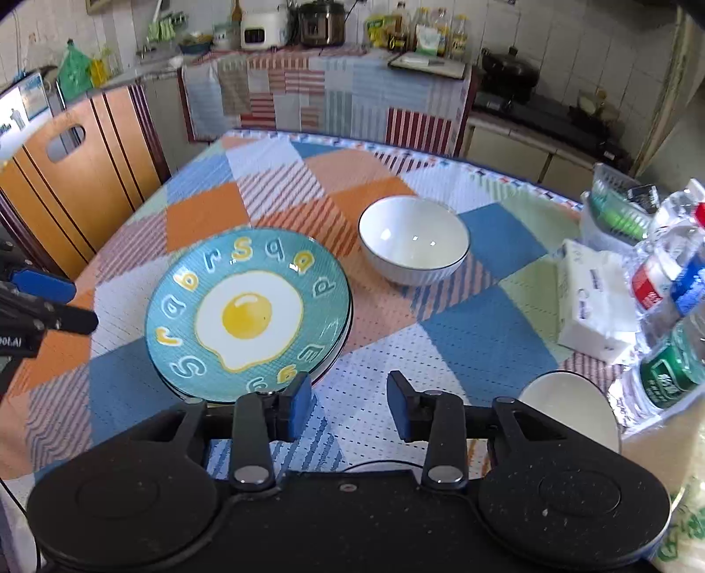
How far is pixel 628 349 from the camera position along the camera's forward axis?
10.63 inches

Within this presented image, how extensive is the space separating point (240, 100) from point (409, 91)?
2.545 ft

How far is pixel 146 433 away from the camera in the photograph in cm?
6.8

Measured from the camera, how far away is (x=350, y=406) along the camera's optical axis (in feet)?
0.94

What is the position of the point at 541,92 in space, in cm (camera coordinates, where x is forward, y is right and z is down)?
(111.0, 92.4, -101.2)

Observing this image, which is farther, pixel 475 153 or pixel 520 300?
pixel 475 153

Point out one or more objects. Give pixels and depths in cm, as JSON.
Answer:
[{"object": "white tissue pack", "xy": [593, 304], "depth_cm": 28.7}]

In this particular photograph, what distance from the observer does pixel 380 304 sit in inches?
13.88

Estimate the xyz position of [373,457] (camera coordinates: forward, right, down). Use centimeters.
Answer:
(25.8, 2.2, 12.8)

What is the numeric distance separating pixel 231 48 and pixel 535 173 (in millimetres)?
1603

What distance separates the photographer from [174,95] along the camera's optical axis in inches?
50.91

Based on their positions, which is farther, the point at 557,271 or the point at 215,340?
the point at 557,271

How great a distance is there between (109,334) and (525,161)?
4.549 ft

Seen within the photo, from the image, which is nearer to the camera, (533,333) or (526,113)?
(533,333)

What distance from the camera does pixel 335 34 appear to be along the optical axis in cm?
111.8

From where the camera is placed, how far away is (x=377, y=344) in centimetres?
32.4

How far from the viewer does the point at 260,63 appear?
1.09m

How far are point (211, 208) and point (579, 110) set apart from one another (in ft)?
4.84
